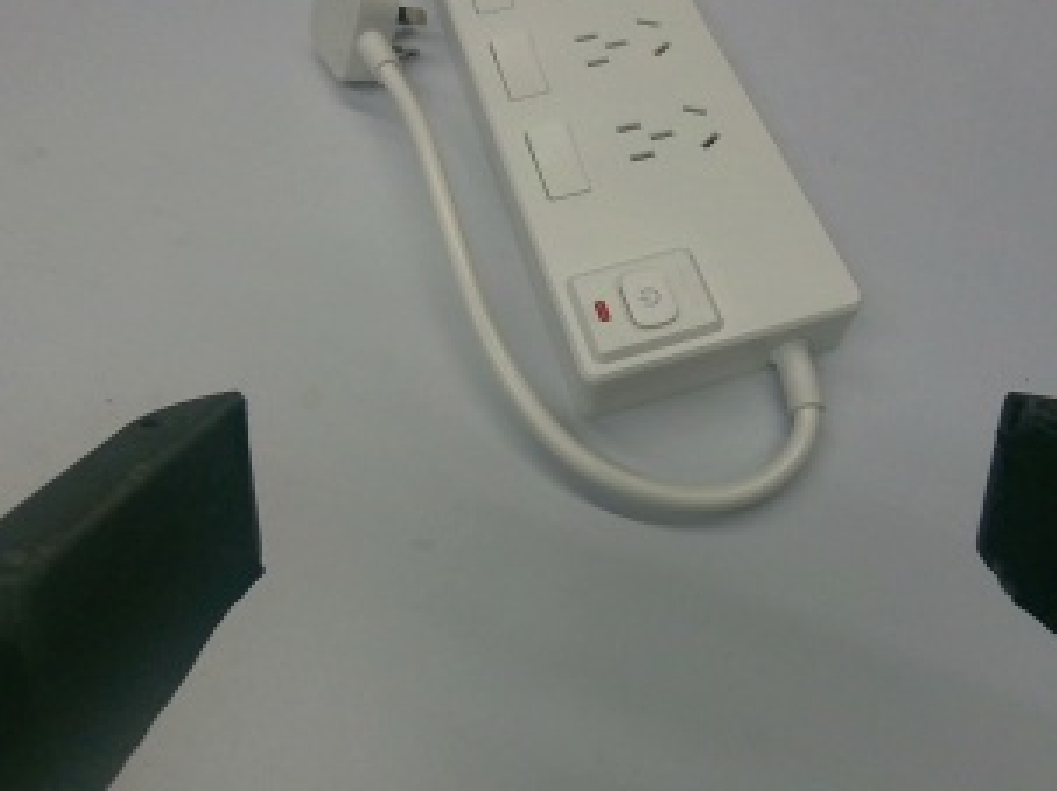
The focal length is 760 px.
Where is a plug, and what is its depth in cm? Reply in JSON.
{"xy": [358, 5], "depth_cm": 26.0}
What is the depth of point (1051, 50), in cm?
29.4
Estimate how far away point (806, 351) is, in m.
0.220
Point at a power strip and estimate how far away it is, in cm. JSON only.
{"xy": [691, 274], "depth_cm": 21.7}
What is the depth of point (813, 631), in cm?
19.8
